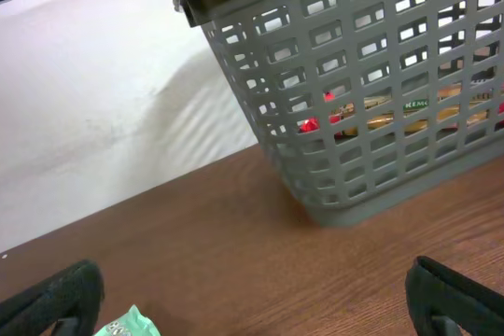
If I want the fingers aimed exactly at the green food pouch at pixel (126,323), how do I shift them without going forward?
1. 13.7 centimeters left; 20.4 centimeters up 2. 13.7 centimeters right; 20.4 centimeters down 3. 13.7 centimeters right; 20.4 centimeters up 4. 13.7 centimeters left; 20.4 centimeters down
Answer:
4. 13.7 centimeters left; 20.4 centimeters down
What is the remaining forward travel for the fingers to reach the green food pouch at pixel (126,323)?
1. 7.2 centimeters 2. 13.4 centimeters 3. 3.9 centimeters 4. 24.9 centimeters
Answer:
2. 13.4 centimeters
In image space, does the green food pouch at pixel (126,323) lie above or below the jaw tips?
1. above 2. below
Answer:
2. below
